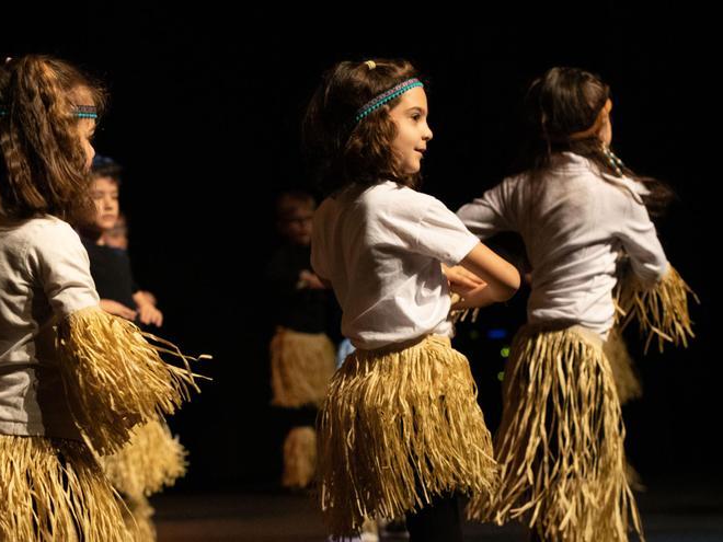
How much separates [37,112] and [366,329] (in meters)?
0.99

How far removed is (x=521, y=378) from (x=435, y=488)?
139 cm

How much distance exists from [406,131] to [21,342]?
1.13 metres

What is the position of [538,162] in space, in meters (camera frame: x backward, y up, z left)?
(-6.20, 0.25, -0.40)

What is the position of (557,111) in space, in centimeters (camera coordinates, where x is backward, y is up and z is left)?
(-616, 36, -44)

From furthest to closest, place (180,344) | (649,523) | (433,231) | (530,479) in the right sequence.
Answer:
(180,344) → (649,523) → (530,479) → (433,231)

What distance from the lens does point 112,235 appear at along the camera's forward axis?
370 inches

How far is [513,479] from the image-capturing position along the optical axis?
603 centimetres

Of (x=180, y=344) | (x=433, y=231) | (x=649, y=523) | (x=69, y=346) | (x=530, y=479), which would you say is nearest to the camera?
(x=69, y=346)

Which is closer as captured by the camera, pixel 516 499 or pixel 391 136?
pixel 391 136

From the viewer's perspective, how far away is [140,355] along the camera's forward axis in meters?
3.94

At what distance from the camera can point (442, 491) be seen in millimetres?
4777

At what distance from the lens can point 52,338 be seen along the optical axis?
13.2ft

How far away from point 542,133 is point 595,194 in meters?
0.26

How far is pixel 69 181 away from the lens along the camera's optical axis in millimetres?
4063

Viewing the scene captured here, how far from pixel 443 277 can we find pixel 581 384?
3.74 ft

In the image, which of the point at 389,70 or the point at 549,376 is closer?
the point at 389,70

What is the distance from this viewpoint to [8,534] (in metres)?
3.91

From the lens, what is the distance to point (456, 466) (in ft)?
15.7

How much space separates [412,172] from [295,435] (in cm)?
603

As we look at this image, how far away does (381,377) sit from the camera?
15.8 feet

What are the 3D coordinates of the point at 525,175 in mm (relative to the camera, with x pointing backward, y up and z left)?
(-6249, 219, -377)

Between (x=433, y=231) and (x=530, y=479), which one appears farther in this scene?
(x=530, y=479)
